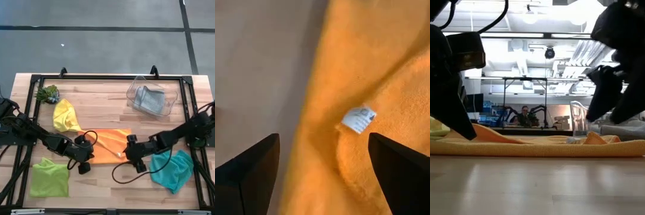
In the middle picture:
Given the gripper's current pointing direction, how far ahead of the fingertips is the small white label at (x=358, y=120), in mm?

Roughly 36 millimeters.

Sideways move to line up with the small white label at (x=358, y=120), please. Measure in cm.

That's 2.7 centimeters to the right.

